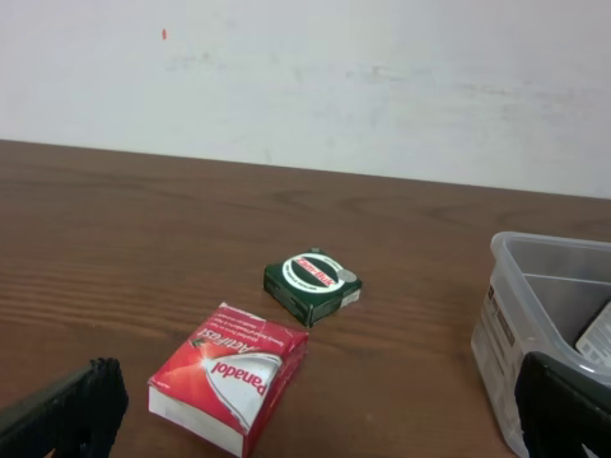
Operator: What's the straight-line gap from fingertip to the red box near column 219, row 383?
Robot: 17.1 centimetres.
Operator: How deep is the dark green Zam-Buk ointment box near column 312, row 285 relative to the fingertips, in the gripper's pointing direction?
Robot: 22.1 centimetres.
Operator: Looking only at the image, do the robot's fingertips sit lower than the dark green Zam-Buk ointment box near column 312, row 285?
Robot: Yes.
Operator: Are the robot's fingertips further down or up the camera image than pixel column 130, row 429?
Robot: Up.
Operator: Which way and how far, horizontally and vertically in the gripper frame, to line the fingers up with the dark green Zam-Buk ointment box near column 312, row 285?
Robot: 0.1 centimetres to the right / 12.2 centimetres down.
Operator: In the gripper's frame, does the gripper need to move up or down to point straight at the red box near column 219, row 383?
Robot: Down.
